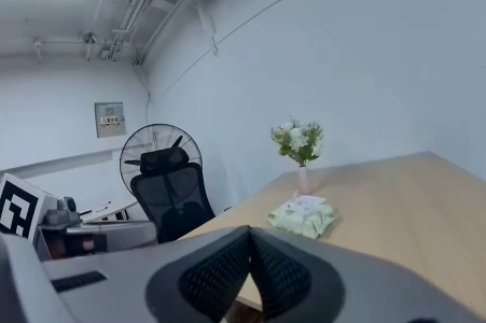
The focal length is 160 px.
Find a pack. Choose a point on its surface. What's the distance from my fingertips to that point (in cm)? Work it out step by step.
Where the fingertips would meet: pixel (246, 226), depth ~ 10.7 cm
Pack: pixel (302, 218), depth ~ 39.3 cm
Forward = object depth - fingertip depth = 39.3 - 10.7 = 28.6 cm
Right of the fingertips ~ 12.6 cm
Down from the fingertips ~ 12.2 cm
Total distance = sqrt(forward**2 + right**2 + down**2) = sqrt(28.6**2 + 12.6**2 + 12.2**2) = 33.5 cm
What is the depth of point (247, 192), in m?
1.54
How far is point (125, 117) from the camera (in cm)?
217.0
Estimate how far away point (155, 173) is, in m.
1.00
